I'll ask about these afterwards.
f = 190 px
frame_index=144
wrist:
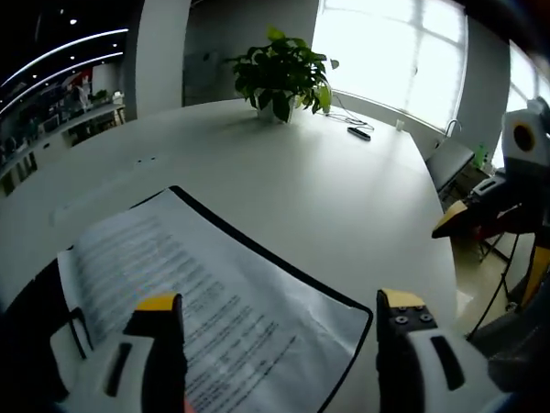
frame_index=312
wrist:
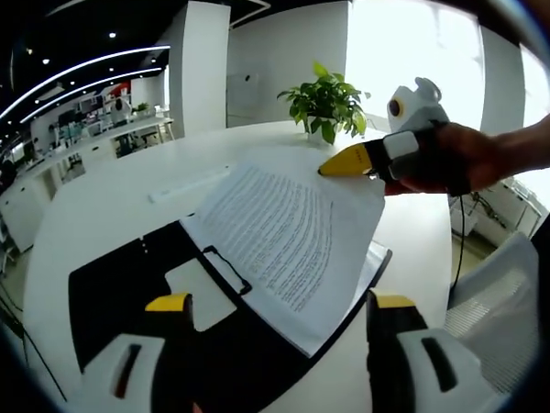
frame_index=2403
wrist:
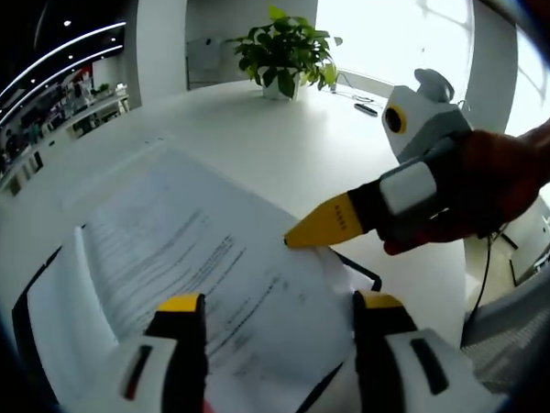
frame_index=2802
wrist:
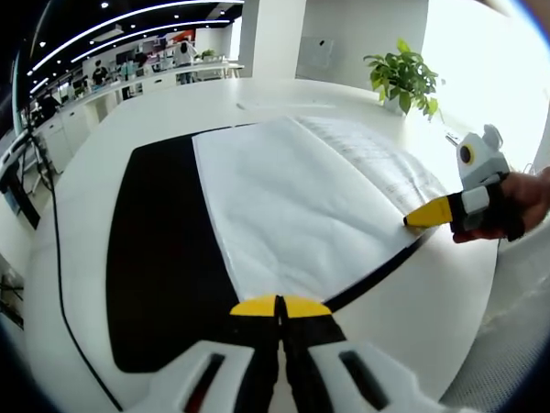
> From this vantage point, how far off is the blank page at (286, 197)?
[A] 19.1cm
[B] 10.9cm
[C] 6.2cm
A
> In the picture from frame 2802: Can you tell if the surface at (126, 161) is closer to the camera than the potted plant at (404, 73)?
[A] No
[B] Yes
B
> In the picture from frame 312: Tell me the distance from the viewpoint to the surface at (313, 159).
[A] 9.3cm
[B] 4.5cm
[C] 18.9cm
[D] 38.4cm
C
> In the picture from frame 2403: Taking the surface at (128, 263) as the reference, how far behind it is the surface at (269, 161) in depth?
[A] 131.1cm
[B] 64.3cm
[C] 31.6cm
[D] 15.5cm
D
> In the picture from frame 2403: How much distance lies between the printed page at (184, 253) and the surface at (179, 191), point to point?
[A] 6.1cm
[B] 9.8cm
B
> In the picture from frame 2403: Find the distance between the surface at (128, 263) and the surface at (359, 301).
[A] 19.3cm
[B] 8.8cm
A
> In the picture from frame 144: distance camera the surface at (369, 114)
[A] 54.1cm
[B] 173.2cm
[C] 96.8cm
B
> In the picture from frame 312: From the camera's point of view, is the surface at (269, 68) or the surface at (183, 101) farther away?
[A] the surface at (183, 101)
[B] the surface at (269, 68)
B
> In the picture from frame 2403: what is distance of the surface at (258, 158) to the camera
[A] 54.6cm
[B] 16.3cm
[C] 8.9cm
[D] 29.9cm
D
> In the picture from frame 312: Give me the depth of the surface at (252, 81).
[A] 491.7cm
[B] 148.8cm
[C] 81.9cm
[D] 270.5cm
D
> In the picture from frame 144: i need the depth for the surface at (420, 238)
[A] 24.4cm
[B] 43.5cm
A
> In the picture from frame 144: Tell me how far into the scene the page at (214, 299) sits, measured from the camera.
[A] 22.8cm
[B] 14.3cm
B
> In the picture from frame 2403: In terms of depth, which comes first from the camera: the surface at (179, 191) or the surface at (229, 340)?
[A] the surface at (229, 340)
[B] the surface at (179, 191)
A
